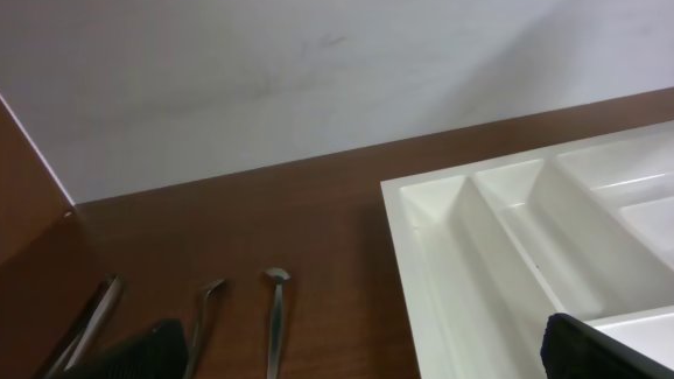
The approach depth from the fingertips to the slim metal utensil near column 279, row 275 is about 24.5 cm.
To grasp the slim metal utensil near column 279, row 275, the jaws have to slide left.
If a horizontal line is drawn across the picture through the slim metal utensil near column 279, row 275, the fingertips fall below it.
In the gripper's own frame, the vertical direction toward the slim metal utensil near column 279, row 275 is down.
